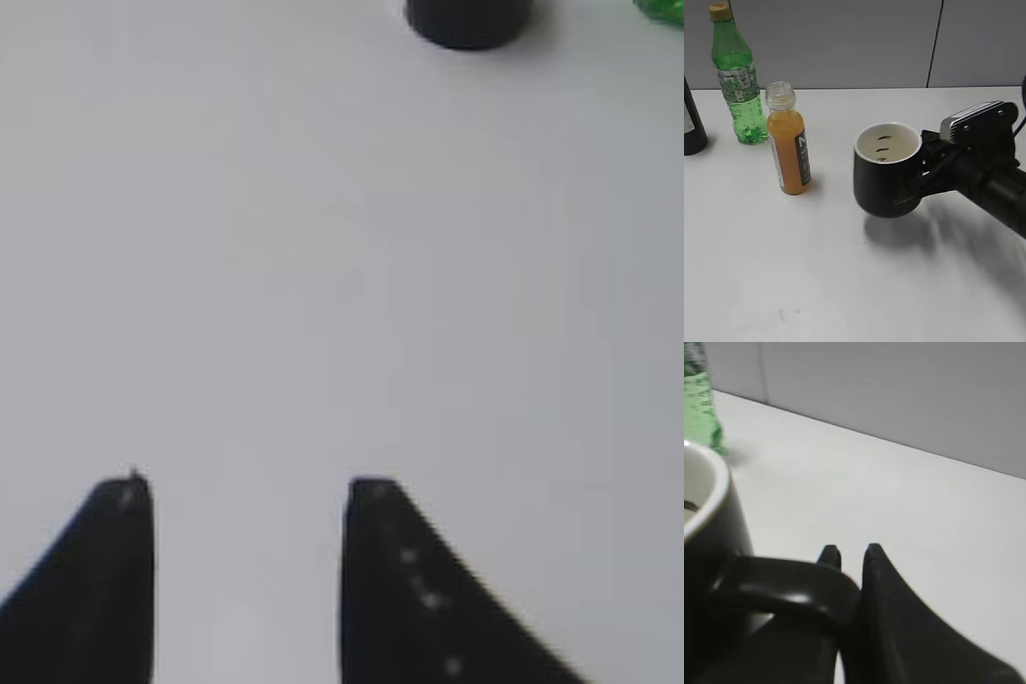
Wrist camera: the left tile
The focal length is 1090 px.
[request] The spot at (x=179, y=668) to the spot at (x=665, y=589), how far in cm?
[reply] approximately 15.7cm
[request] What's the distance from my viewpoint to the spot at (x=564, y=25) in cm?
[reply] approximately 54.4cm
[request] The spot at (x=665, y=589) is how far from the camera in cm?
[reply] approximately 37.3cm
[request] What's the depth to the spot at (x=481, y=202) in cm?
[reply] approximately 47.3cm
